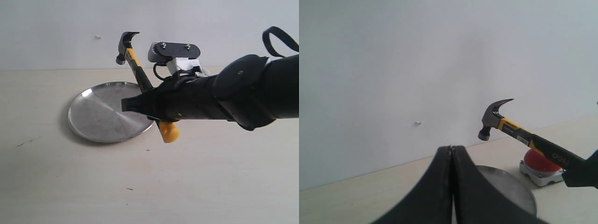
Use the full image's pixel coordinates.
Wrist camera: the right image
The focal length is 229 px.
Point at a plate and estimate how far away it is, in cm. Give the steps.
Pixel: (511, 189)
Edge pixels: (484, 165), (536, 208)
Size in the image = sqrt((536 - 484)^2 + (208 - 165)^2) = 67 px
Physical size: about 16.6 cm
Depth = focal length * physical size / size in the image = 229 * 16.6 / 67 = 56.7 cm
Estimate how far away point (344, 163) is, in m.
0.64
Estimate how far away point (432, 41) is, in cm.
61.9
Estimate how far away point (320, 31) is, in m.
0.53
